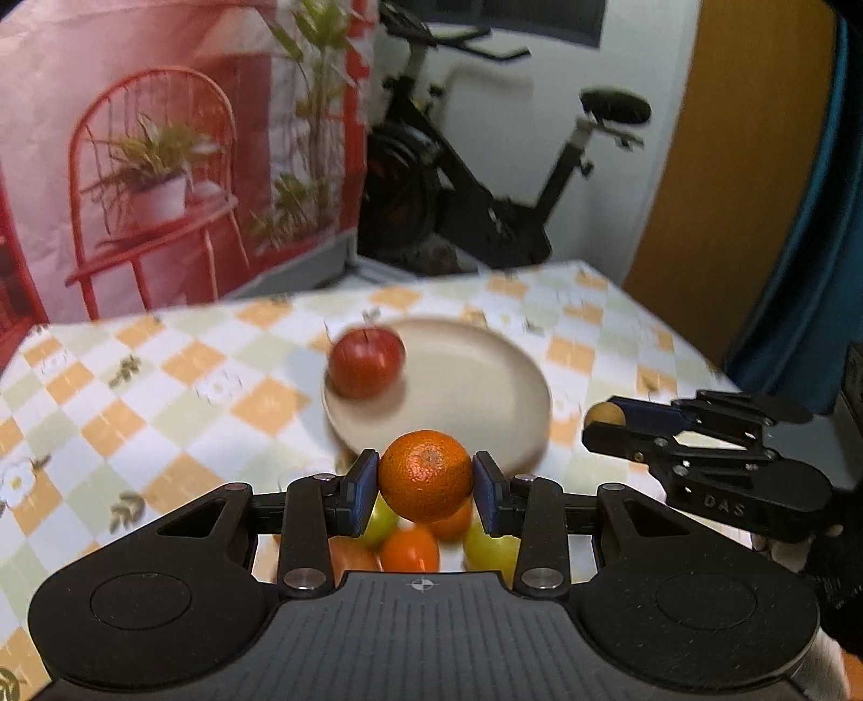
Question: Making a collage where they overlap and the real depth order is kept, which of the large reddish apple at [367, 358] or the mandarin at [424, 471] goes behind?
Answer: the large reddish apple

Question: If the photo is cropped starting at the upper edge, would the mandarin at [424, 471] be removed before the large reddish apple at [367, 358]?
Answer: no

